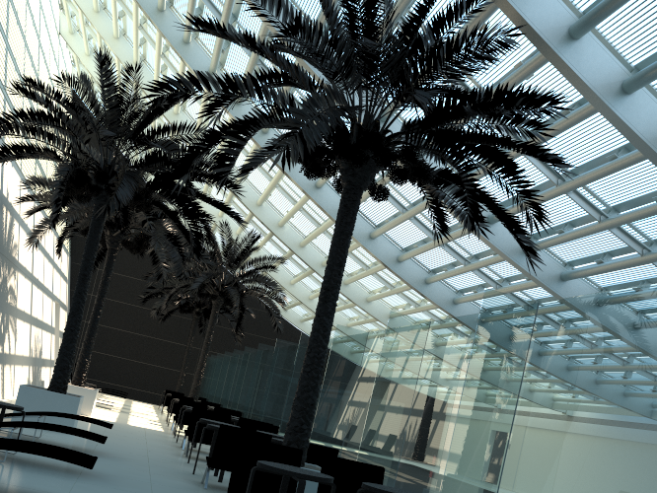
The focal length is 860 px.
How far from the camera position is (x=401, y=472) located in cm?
961

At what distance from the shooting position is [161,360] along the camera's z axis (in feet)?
130

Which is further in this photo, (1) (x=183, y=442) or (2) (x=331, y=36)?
(1) (x=183, y=442)

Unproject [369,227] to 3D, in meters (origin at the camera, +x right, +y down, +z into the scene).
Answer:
(1.08, -0.48, 22.88)

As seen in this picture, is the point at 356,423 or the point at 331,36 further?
the point at 356,423

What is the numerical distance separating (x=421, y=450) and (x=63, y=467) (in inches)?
167

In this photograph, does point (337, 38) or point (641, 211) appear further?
point (641, 211)

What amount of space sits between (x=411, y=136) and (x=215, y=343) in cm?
3110

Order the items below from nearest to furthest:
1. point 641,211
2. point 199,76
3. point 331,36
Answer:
1. point 331,36
2. point 199,76
3. point 641,211

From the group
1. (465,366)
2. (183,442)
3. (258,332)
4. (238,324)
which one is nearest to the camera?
(465,366)

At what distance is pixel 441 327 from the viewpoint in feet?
31.8

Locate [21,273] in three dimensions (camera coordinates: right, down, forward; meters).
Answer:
(-8.08, 0.75, 23.05)

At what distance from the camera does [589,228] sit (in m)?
14.6

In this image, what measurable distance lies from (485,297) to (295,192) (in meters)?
18.8

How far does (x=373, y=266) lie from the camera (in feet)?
85.3

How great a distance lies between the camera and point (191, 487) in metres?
10.8

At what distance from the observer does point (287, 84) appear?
1123 cm

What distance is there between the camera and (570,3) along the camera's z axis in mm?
11185

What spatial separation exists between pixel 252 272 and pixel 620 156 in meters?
17.3

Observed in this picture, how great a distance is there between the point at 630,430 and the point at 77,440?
1045 cm

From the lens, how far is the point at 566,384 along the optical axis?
6.47m

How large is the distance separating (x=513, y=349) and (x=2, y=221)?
1561 cm

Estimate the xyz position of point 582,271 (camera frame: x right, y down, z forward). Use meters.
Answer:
(4.85, 0.48, 16.37)
